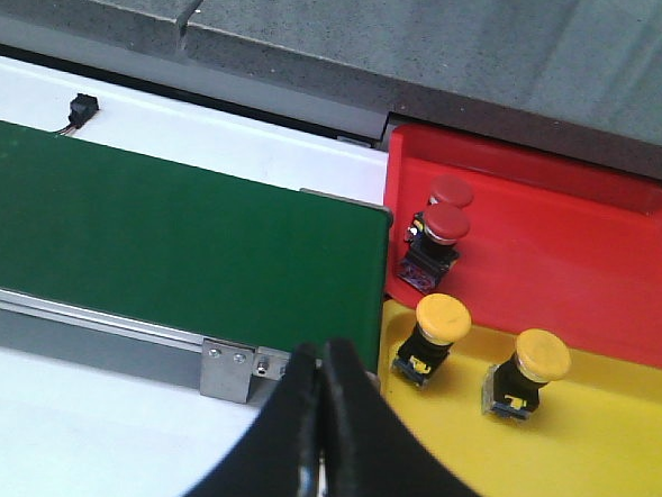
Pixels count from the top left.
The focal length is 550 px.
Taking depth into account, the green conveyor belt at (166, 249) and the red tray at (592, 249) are 421 millimetres apart.
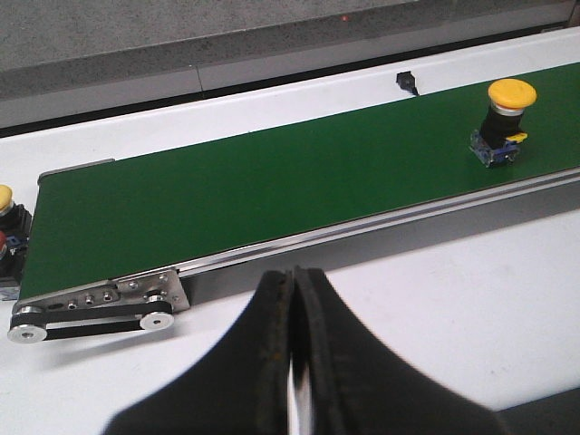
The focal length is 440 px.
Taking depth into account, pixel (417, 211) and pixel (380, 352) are 341 millimetres apart.
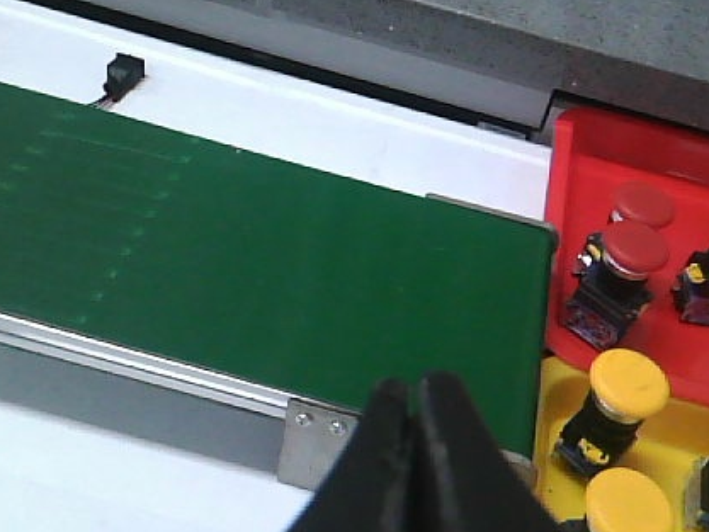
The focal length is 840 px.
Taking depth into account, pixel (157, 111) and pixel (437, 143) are 204 millimetres apart.
